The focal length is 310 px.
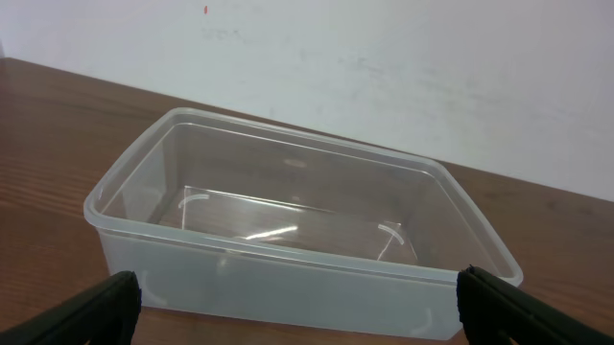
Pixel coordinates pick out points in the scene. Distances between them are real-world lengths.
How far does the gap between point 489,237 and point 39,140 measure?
52.5 centimetres

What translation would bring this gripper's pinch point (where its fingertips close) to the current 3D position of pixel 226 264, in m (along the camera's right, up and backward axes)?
(-0.055, -0.028, -0.115)

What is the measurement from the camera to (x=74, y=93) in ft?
1.686

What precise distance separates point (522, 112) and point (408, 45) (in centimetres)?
26.2

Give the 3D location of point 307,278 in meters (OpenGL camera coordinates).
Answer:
(-0.002, -0.075, -0.221)

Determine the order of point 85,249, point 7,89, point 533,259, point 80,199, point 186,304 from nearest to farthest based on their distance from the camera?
point 186,304 < point 85,249 < point 80,199 < point 533,259 < point 7,89

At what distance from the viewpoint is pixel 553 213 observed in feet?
1.851

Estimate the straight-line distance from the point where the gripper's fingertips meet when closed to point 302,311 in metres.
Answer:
0.175

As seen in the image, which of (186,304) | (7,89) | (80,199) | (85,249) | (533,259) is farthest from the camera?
(7,89)

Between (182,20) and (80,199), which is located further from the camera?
(182,20)

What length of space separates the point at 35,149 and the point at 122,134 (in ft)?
0.329

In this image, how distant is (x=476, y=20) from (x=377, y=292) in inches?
19.19

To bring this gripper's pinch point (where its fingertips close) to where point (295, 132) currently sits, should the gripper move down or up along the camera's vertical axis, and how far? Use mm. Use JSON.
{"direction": "up", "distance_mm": 80}

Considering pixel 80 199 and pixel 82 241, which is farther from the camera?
pixel 80 199

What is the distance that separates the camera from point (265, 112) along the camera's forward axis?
1.972 feet

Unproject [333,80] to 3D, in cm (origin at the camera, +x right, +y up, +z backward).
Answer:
(4.3, 16.7, -56.3)

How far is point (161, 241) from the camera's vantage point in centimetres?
19.8

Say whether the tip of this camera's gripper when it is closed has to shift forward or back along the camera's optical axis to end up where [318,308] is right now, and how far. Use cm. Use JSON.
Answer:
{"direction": "forward", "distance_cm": 15.2}

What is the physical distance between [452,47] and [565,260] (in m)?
0.372

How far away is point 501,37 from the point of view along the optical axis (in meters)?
0.517

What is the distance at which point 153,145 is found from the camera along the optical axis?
288 mm

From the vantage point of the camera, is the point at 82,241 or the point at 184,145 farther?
the point at 184,145

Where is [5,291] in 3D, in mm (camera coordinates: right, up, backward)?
(-229, -89, -232)

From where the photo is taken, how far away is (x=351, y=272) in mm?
217

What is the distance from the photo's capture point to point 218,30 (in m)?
0.526

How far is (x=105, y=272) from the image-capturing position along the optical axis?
264 mm

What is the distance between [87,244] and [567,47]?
739mm
